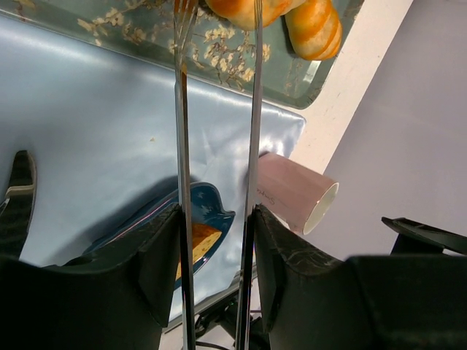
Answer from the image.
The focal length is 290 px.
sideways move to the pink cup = 4 inches to the right
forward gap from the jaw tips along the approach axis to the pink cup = 5 inches
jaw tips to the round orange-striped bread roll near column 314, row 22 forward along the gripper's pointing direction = 9 inches
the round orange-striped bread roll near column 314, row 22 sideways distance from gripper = 4 inches to the right
